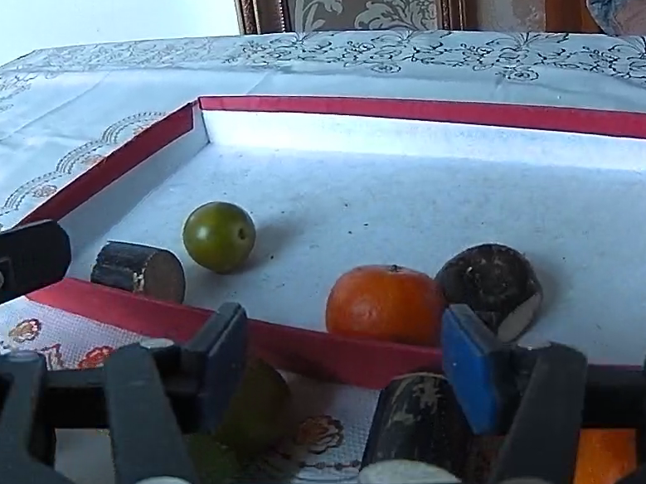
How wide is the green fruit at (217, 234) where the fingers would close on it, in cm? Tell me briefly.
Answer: A grasp on the green fruit at (217, 234) requires a jaw opening of about 3.4 centimetres.
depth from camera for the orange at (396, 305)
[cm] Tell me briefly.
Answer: The orange at (396, 305) has a depth from the camera of 20.3 centimetres.
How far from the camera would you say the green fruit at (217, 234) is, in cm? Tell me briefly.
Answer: The green fruit at (217, 234) has a depth from the camera of 27.8 centimetres.
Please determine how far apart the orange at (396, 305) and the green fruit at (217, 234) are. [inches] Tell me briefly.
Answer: The Euclidean distance from the orange at (396, 305) to the green fruit at (217, 234) measures 4.2 inches.
